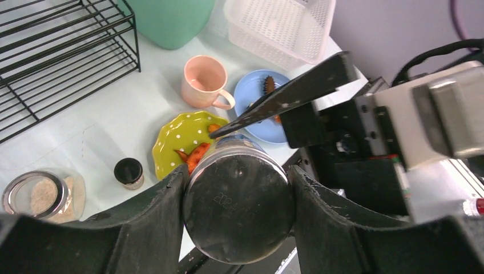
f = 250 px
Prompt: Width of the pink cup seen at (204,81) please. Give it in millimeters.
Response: 88 mm.

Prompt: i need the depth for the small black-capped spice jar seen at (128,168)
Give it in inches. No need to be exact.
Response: 15 in.

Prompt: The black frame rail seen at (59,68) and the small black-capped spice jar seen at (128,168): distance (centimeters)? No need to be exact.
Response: 29 cm.

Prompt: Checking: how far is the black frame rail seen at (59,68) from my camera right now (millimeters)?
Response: 489 mm.

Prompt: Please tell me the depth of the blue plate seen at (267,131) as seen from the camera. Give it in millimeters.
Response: 596 mm.

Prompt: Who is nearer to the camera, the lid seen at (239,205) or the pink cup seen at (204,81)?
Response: The lid.

